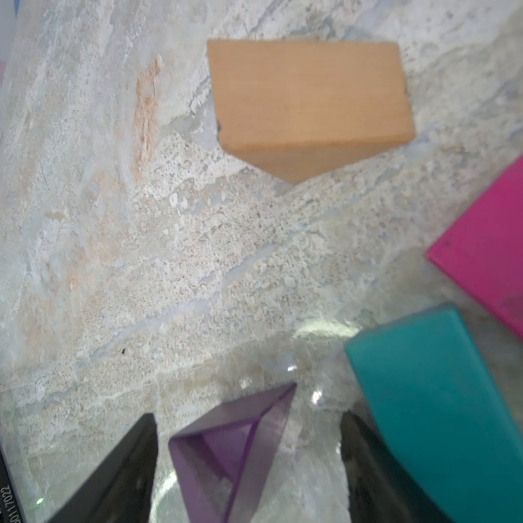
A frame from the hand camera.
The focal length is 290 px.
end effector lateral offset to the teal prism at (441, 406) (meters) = right by 0.045
